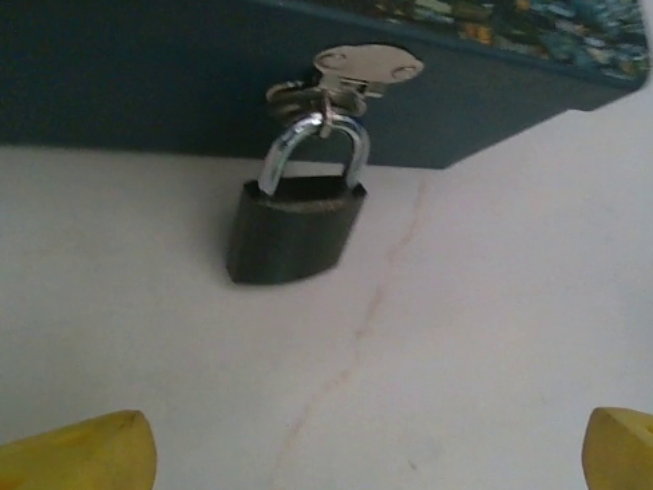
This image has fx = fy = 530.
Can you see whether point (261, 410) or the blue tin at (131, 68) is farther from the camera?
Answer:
Point (261, 410).
